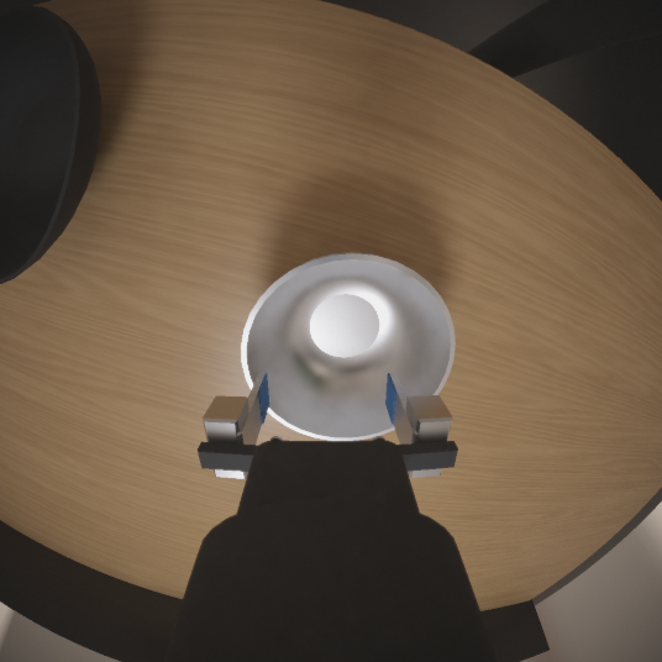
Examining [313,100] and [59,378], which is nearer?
[313,100]

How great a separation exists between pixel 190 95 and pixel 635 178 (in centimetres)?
34.3

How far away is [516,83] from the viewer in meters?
0.16

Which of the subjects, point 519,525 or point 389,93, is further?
point 519,525

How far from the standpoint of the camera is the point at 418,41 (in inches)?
5.93

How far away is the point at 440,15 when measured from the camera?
0.67 m

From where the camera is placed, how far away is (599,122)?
783 mm

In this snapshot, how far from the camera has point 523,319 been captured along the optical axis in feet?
0.78

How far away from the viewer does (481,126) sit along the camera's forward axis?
175 mm

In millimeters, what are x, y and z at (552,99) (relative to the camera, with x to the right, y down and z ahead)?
(730, -769, 767)

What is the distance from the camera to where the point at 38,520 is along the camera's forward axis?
385 mm

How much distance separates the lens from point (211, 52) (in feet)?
0.49

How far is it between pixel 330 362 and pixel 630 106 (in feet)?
5.05

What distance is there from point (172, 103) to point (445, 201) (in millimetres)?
186

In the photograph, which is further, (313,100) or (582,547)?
(582,547)

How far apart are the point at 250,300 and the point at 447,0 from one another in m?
1.14

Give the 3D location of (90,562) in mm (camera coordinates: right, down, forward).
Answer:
(-483, 462, 445)
